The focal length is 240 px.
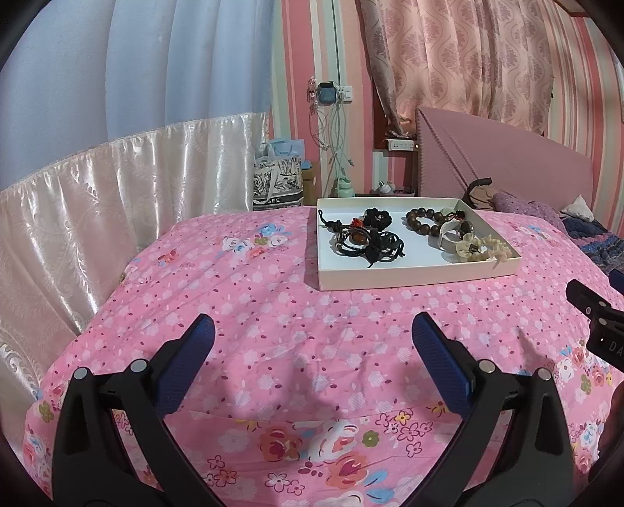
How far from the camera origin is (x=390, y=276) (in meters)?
0.292

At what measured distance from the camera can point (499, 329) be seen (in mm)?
217

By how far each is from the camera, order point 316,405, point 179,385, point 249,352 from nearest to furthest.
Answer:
point 179,385 → point 316,405 → point 249,352

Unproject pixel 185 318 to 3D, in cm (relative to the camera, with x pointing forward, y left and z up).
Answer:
(25.2, 15.1, -8.3)

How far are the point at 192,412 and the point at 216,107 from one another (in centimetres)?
71.8

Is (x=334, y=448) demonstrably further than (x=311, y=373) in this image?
No

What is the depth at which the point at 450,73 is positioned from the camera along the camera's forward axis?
89.3 centimetres

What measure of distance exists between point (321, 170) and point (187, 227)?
95.6 cm

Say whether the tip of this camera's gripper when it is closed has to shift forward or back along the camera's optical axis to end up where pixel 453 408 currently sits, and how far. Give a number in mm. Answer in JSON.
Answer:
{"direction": "back", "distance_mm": 71}

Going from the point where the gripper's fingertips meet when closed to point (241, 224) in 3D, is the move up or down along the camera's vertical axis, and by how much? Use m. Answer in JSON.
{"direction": "up", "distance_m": 0.086}

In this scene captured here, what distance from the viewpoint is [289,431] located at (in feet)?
0.516

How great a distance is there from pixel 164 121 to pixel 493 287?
0.687 metres

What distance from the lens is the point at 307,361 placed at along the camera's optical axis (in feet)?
0.723

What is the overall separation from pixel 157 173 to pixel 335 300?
0.440 metres

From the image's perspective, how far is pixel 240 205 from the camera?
0.754 m

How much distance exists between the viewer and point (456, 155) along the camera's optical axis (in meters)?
1.063

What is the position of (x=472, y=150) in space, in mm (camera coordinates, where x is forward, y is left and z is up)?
(1043, -896, 551)

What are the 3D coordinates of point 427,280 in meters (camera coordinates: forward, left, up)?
(0.295, -0.155, -0.041)

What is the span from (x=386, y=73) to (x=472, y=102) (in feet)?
1.892

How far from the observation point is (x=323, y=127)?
1.169 meters

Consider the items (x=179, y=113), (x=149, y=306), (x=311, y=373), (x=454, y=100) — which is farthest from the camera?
(x=454, y=100)

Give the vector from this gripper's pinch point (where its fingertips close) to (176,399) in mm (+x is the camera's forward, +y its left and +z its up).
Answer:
(-67, 48, -19)

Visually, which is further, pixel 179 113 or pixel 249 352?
pixel 179 113

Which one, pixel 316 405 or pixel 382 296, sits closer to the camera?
pixel 316 405

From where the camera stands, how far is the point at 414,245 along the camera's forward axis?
38.3 centimetres

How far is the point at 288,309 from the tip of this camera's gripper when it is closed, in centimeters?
16.0

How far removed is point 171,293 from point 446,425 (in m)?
0.363
